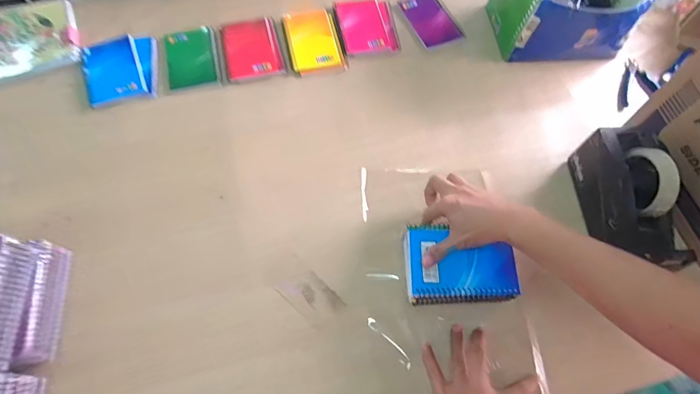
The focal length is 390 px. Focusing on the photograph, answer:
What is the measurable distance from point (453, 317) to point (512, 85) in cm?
40.8

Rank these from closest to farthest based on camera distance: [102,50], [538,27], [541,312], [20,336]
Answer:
[20,336] → [541,312] → [538,27] → [102,50]

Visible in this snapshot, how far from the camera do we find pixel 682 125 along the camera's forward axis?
53.4 cm

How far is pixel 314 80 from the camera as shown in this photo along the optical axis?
0.681m

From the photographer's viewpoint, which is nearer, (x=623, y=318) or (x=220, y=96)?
(x=623, y=318)

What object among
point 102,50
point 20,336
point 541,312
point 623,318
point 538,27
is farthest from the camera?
point 102,50

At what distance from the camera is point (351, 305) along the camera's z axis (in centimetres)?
51.4

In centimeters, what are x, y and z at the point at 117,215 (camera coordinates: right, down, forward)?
(-32.3, 2.5, 56.1)

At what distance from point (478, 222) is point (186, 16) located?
667 millimetres

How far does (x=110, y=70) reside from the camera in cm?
67.2

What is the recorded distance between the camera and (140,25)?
74.5cm

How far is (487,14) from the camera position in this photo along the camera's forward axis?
30.13 inches

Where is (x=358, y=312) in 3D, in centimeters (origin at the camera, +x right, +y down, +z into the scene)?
(1.1, 14.8, 51.1)

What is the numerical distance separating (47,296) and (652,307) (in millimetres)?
642

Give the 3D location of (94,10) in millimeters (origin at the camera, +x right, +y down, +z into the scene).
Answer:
(-478, -349, 743)

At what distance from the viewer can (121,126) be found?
1.992 ft

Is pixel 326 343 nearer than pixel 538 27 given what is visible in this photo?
Yes

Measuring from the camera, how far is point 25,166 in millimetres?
600

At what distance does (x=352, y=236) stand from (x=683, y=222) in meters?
0.490

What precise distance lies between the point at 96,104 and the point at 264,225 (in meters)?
0.354

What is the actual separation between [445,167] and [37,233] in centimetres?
58.7

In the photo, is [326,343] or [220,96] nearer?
[326,343]

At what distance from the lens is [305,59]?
69.0cm
